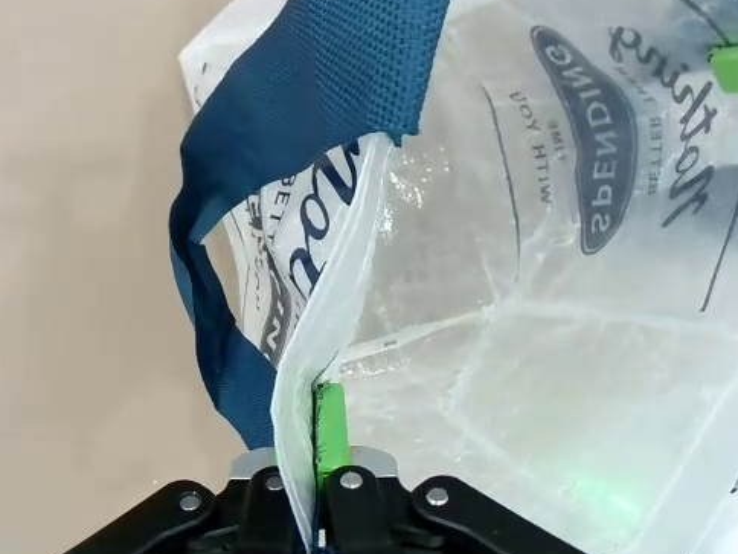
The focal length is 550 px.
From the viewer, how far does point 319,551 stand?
9.2 centimetres

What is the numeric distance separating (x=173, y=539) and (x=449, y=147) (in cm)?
36.3

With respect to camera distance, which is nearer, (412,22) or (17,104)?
(412,22)

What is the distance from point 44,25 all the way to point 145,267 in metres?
0.185

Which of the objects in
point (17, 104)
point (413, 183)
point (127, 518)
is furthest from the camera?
point (413, 183)

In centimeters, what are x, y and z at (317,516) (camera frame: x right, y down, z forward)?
(-1.0, 4.9, 10.5)

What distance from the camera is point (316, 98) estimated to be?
0.114 metres

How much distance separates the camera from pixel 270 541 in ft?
0.292

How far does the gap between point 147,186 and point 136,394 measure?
145 mm

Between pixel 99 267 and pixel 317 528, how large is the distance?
29.7 centimetres

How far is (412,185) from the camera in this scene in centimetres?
41.3

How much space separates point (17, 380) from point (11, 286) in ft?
0.222

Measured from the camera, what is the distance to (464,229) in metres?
0.423

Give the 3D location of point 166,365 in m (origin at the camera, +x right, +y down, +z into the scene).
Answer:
(-0.141, 0.062, 0.365)

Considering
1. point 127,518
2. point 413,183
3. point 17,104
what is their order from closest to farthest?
point 127,518
point 17,104
point 413,183

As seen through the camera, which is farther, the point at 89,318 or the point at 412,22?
the point at 89,318

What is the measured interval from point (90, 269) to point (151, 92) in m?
0.126

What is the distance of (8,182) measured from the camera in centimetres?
30.8

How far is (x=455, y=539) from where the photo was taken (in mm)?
97

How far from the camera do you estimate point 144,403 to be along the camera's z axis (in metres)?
0.362

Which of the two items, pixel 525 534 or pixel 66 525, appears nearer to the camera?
pixel 525 534

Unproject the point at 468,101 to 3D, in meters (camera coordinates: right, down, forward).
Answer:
(0.075, -0.130, 0.392)

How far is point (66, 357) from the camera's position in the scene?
33.8 cm
